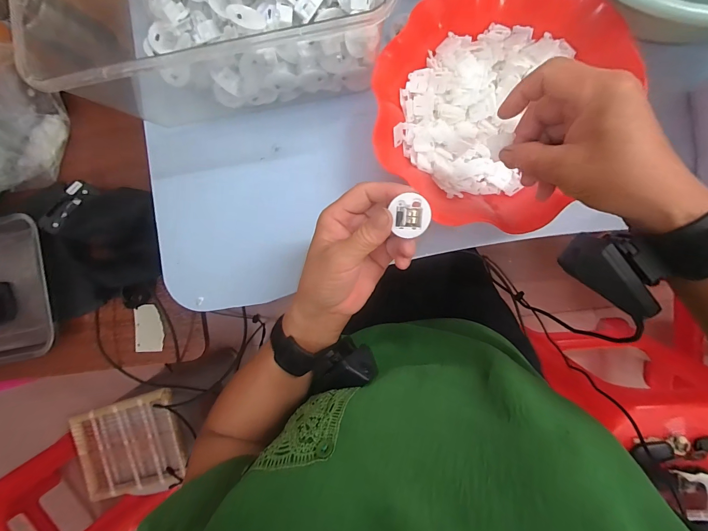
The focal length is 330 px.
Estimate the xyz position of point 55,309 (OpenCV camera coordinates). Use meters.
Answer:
(-0.534, 0.079, 0.599)

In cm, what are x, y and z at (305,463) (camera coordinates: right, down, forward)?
(-3.3, 13.5, 22.8)

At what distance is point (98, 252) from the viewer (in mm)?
529

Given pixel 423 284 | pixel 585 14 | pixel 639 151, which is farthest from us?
pixel 423 284

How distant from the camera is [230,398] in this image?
34.2cm

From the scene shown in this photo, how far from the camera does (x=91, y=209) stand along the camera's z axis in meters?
0.52

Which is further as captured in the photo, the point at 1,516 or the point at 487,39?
the point at 1,516

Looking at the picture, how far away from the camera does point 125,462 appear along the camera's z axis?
0.83 m

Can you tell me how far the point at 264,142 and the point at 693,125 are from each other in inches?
17.31

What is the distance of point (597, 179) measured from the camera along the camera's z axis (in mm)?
205

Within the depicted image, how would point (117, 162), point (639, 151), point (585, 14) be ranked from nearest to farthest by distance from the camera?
point (639, 151), point (585, 14), point (117, 162)

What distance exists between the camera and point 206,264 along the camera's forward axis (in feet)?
1.33

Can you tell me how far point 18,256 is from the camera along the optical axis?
62.7cm

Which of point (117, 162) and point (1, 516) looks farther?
point (1, 516)

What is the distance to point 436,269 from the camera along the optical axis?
1.737 ft

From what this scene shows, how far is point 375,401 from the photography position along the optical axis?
0.28 metres

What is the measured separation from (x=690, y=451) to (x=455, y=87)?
686 millimetres

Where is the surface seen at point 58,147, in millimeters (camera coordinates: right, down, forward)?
(-548, -219, 622)

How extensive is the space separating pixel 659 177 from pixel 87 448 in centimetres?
118.6

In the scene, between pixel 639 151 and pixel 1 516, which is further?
pixel 1 516

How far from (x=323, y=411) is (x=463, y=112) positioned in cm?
30.9

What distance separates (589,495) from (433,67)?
1.178 ft

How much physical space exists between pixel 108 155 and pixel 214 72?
53.4cm
